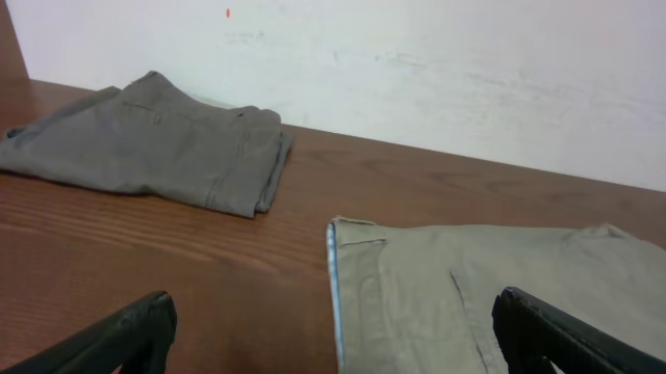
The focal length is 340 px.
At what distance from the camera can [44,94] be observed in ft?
1.823

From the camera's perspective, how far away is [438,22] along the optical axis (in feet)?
1.659

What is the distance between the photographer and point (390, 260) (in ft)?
1.136

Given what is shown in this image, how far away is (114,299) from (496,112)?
1.929ft

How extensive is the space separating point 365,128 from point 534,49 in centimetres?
28.9

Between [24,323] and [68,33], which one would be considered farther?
[68,33]

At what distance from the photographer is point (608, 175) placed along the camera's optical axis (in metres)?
0.625

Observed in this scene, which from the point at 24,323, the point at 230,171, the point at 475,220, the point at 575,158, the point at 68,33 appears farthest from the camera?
the point at 575,158

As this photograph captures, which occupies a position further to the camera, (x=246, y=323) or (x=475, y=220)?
(x=475, y=220)

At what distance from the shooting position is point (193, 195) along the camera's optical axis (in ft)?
1.208

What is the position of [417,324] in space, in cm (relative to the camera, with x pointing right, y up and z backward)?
(7.1, -11.8, -29.1)

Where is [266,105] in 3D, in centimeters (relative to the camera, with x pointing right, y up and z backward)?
(-12.1, 14.5, -59.3)

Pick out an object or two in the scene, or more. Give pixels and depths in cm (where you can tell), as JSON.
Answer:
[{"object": "shorts", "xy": [489, 291]}, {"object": "white wall", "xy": [416, 73], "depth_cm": 54.7}]

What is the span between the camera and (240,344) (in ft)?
0.835

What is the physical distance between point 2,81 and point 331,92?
21.84 inches

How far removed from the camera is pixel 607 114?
1.849ft

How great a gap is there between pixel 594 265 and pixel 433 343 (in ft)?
0.844

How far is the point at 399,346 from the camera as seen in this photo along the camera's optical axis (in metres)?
0.273
